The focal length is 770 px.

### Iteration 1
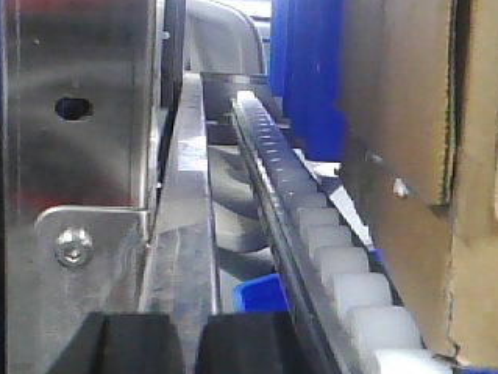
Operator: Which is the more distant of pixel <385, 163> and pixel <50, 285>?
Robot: Pixel <385, 163>.

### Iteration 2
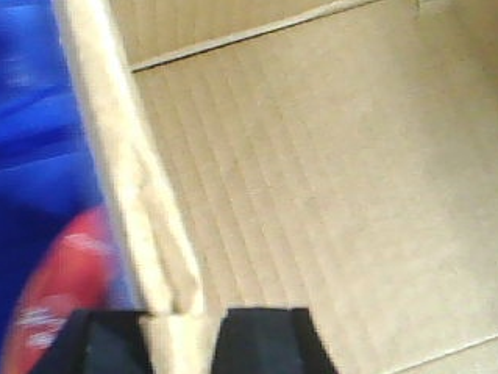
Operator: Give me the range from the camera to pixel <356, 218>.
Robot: 0.308 m.
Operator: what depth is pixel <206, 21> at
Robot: 0.299 m.
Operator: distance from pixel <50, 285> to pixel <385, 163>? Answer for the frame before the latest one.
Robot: 0.173 m.
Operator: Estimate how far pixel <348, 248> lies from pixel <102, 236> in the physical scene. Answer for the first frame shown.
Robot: 0.176 m.
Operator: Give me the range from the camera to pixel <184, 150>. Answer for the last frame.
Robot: 0.320 m.
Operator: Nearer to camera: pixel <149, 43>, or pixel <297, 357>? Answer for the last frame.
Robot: Pixel <297, 357>.
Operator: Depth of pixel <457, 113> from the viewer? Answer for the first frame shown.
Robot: 0.247 m.
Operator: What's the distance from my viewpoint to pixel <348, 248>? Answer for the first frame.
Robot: 0.401 m.
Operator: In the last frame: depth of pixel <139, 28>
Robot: 0.292 m.
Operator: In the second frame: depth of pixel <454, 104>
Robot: 0.334 m.
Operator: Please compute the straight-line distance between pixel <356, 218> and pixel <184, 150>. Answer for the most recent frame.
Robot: 0.075 m.
